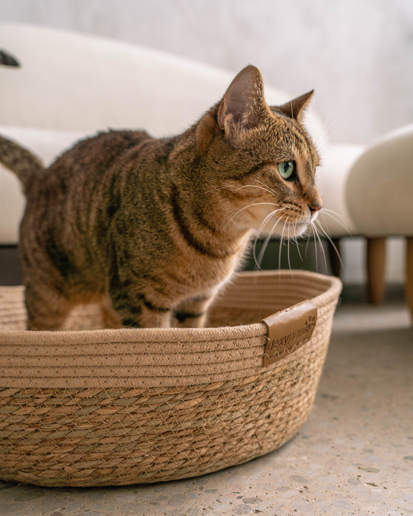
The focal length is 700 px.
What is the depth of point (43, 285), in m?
0.739
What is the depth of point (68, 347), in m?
0.510
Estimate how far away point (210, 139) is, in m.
0.604
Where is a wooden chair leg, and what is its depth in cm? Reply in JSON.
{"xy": [376, 269], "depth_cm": 127.5}
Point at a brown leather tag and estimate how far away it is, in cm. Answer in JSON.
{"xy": [288, 331], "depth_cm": 56.2}
